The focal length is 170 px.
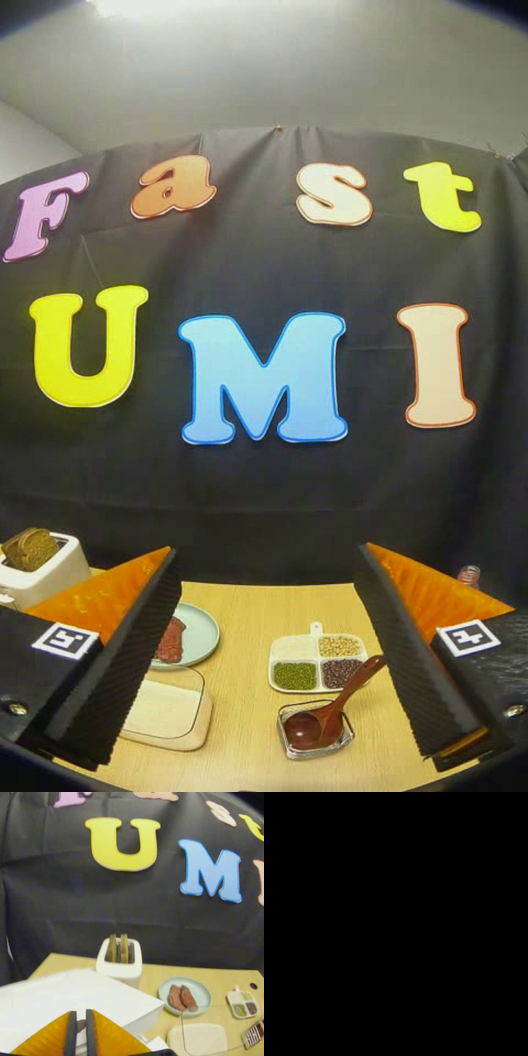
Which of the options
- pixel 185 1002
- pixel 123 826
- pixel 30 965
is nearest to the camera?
pixel 185 1002

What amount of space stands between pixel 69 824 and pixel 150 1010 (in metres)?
0.901

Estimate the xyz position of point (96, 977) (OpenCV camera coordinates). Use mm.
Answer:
(-56, 103, 257)

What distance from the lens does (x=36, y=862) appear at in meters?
0.681

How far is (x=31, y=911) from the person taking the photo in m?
0.741

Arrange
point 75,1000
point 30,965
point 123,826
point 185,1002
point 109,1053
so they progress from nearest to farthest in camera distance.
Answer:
point 109,1053
point 75,1000
point 185,1002
point 123,826
point 30,965

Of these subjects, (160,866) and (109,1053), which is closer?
(109,1053)

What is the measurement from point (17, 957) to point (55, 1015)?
91.4 cm

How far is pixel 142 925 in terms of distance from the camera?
0.789 metres

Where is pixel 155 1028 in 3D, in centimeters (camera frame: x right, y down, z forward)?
(10.4, 35.3, 41.0)

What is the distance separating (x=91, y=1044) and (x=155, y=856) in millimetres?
796

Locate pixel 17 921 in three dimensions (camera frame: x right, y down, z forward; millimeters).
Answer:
(-637, -37, 749)

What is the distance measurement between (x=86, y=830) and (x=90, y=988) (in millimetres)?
790

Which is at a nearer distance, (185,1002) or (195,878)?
(185,1002)

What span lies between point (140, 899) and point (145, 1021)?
25.53 inches

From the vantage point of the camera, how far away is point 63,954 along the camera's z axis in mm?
808

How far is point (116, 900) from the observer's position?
0.753 meters

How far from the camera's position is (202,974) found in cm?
73.9

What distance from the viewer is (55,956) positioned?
2.497 feet

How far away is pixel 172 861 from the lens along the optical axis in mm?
722

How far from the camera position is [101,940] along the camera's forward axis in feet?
2.619

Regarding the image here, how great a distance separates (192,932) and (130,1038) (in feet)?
2.574

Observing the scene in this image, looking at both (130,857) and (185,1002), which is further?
(130,857)
